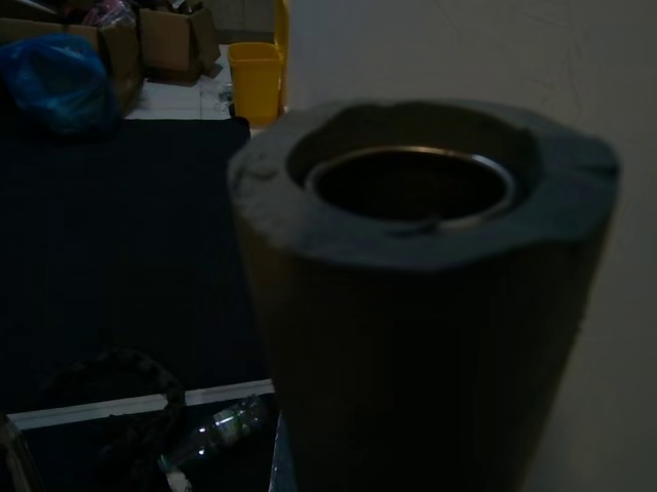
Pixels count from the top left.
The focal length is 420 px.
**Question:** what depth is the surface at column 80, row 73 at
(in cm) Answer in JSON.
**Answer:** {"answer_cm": 134.8}

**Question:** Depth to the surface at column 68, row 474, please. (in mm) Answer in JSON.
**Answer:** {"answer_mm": 686}

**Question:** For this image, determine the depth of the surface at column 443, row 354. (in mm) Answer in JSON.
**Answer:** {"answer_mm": 112}

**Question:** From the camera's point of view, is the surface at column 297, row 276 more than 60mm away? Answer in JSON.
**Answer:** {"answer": true}

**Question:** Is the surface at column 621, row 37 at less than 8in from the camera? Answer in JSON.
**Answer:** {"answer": false}

